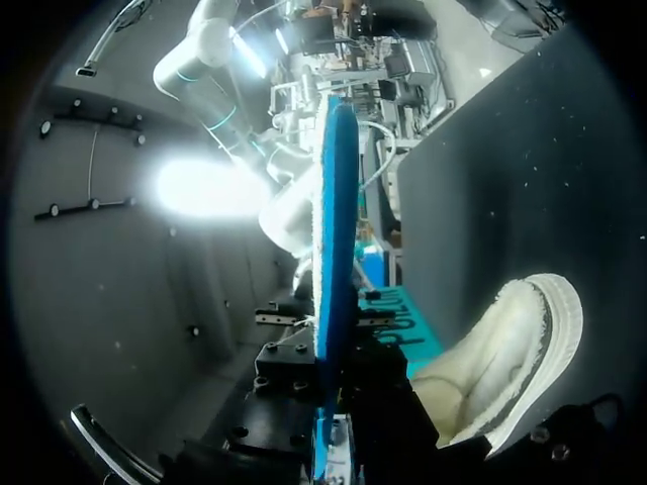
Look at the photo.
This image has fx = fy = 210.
I want to know how far pixel (202, 266) is from the camera.
=> approx. 2.79 metres
distance from camera to pixel (371, 78)?
=> approx. 1.49 metres
Pixel (470, 141) — depth?
=> approx. 0.19 metres
